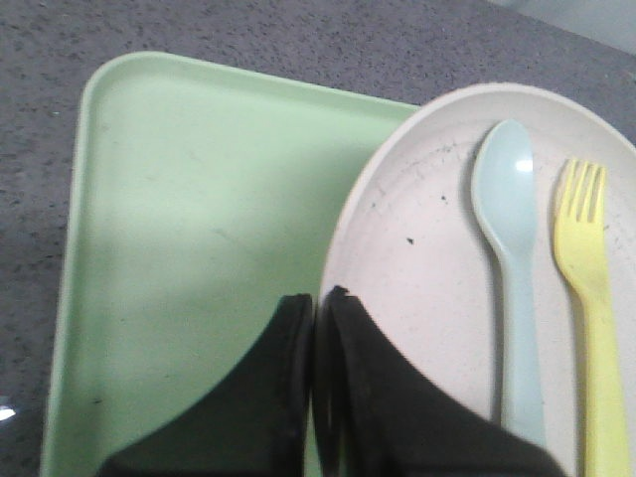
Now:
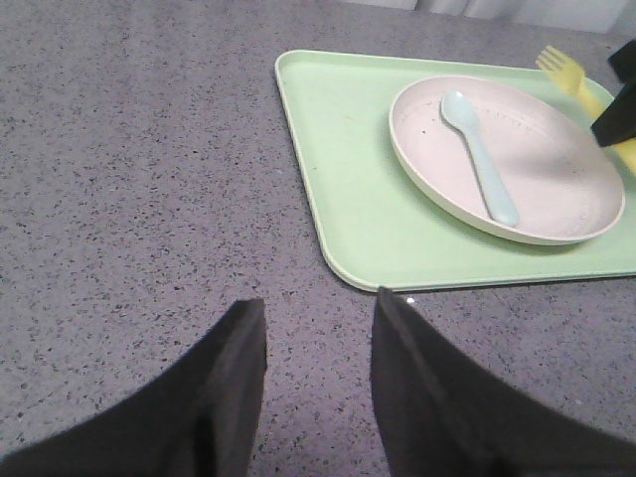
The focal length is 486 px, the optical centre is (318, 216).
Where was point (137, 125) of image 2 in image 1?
out of view
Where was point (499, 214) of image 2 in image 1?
out of view
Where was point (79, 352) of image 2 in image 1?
out of view
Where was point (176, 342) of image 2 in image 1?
out of view
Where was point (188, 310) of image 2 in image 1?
out of view
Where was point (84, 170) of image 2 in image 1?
out of view
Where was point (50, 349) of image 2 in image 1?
out of view
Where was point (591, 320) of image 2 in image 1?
out of view
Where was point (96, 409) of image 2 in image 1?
out of view
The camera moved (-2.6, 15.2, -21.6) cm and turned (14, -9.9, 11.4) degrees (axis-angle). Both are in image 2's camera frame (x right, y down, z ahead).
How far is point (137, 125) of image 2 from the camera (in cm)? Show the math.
Same point in image 1: out of view, so can't triangulate
Depth: about 36.6 cm
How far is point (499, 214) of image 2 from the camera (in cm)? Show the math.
Same point in image 1: out of view, so can't triangulate
Depth: about 36.5 cm
